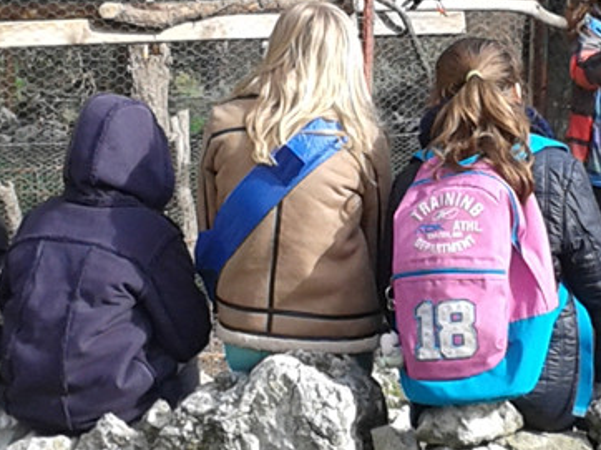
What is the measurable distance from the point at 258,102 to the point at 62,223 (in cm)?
55

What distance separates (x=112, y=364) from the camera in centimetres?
345

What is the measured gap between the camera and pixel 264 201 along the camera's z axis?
3.38 meters

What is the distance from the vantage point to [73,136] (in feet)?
11.7

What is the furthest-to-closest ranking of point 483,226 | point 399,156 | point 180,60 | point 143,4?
point 180,60, point 399,156, point 143,4, point 483,226

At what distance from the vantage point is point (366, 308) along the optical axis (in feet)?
11.2

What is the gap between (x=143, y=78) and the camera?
7399 millimetres

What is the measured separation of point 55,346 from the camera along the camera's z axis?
134 inches

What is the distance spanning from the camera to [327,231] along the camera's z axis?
3.37m

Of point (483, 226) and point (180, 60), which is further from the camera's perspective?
point (180, 60)

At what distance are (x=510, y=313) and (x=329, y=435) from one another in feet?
1.57

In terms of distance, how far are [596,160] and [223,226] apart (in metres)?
2.10

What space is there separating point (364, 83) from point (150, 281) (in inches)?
28.0

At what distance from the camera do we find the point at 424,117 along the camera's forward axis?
11.3 ft

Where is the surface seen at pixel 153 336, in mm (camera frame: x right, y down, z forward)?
(-359, 272, 3549)

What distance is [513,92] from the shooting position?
11.1 feet

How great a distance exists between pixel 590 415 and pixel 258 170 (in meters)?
0.97

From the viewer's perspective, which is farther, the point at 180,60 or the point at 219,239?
the point at 180,60

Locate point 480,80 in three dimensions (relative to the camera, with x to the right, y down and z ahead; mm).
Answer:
(406, -326, 3174)

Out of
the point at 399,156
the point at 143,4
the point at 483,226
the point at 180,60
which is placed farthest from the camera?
the point at 180,60

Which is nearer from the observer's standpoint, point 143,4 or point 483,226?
point 483,226

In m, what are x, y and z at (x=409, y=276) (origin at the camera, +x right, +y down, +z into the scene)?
(0.24, 0.11, 3.13)

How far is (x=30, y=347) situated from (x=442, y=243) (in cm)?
104
